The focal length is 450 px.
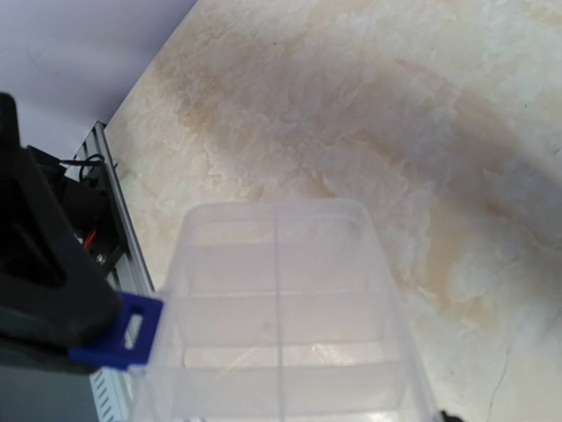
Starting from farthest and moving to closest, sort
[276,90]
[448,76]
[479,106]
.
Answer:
[276,90], [448,76], [479,106]

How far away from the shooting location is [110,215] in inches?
20.63

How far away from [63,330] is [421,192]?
0.229 meters

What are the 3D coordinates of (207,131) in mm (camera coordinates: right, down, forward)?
(-72, -83, 462)

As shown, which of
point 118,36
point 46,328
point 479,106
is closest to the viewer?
point 46,328

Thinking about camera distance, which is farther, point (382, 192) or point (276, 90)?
point (276, 90)

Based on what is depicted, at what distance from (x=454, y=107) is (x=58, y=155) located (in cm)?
66.4

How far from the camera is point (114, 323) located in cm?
10.5

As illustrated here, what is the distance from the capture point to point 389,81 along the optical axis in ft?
1.056

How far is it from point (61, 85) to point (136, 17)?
15.9 cm

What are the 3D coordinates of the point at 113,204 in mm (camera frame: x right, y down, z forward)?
(-202, -8, 536)

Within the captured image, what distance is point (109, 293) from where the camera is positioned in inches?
4.13

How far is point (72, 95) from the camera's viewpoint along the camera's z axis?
65.7 centimetres

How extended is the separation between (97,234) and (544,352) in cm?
48.7

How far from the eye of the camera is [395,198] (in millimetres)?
283

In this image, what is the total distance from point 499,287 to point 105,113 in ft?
2.148

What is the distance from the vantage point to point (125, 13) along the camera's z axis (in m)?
0.602

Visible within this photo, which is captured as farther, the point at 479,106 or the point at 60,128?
the point at 60,128

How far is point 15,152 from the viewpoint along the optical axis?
0.133m

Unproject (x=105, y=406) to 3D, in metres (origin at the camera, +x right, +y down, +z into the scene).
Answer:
(-0.168, 0.192, 0.404)

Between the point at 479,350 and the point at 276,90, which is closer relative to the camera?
the point at 479,350

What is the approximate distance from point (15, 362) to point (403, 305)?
208mm

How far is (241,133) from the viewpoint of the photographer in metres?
0.421
